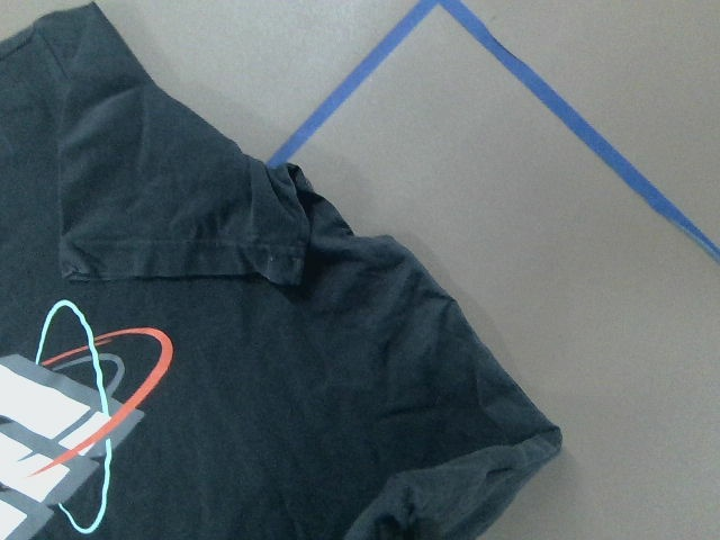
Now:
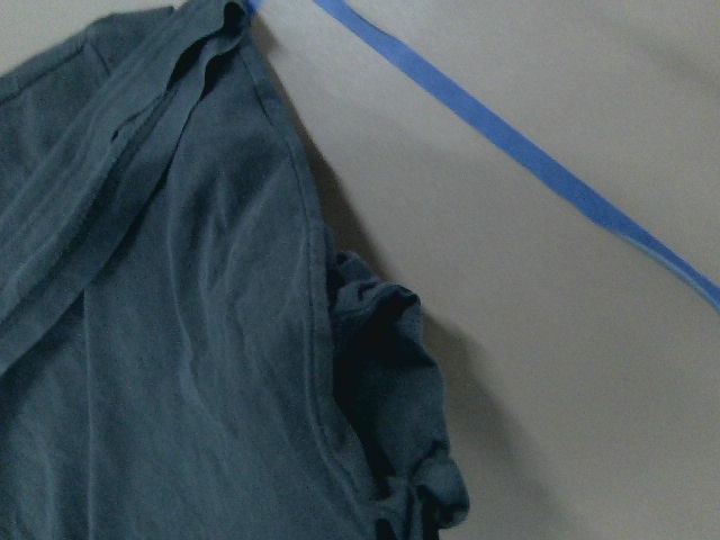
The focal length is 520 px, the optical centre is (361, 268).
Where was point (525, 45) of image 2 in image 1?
[620, 87]
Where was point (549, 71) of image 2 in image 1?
[634, 106]
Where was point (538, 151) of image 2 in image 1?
[622, 158]
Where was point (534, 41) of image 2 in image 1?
[627, 85]
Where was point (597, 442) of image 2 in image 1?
[643, 363]
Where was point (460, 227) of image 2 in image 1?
[561, 205]
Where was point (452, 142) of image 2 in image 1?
[562, 144]
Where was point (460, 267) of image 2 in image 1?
[558, 233]
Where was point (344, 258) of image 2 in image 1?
hidden
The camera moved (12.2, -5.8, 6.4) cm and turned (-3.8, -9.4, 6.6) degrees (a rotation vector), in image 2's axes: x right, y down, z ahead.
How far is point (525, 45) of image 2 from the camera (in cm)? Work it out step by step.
Same point in image 1: (620, 87)
Lens distortion: small
Without the rotation = (620, 87) rotated by (3.8, 9.4, -6.6) degrees = (718, -12)
Parallax in x = 718 - 525 = 193 px
Pixels from centre = 718 - 361 = 357 px
Depth = (focal length · move right - pixels from centre · move ahead) / parallax = (520 · 12.2 - 357 · 6.4) / 193 = (6344 - 2284.8) / 193 = 4059.2 / 193 = 21.0 cm
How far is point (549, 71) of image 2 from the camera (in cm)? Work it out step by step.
Same point in image 1: (634, 106)
Lens distortion: small
Without the rotation = (634, 106) rotated by (3.8, 9.4, -6.6) degrees = (737, 7)
Parallax in x = 737 - 549 = 188 px
Pixels from centre = 737 - 361 = 376 px
Depth = (focal length · move right - pixels from centre · move ahead) / parallax = (520 · 12.2 - 376 · 6.4) / 188 = (6344 - 2406.4) / 188 = 3937.6 / 188 = 20.9 cm
